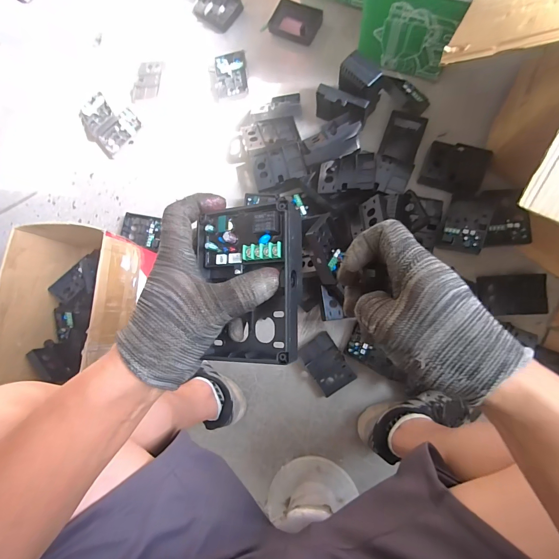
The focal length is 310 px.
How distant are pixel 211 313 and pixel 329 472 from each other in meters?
0.613

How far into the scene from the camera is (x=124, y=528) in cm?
30.6

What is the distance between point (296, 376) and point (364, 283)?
1.641 ft

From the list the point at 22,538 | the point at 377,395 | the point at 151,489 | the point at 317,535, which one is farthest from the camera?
the point at 377,395

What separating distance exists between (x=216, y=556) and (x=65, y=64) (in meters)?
1.169

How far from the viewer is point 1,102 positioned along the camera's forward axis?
880 mm

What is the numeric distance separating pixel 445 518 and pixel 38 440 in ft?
1.267

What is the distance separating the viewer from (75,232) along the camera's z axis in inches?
31.42

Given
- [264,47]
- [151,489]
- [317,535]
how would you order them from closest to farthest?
[151,489] < [317,535] < [264,47]

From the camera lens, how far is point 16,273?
0.661 meters

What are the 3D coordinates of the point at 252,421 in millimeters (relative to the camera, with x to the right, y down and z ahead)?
(-62, 333, 724)

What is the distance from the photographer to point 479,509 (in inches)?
12.73

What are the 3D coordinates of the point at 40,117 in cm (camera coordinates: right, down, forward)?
(-66.8, -45.3, 86.7)

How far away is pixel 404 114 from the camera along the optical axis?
72.2 centimetres

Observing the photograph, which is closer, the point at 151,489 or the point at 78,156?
the point at 151,489

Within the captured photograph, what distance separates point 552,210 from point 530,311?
0.356 meters

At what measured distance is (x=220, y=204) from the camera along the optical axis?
271 millimetres

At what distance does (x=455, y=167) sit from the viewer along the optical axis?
2.273 feet

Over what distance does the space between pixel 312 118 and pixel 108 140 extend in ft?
1.787

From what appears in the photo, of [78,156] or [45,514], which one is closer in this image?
[45,514]

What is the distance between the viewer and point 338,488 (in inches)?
26.11

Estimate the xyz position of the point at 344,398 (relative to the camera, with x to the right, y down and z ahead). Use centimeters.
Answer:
(14.5, 26.6, 69.3)

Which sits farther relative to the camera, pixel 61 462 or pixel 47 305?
pixel 47 305
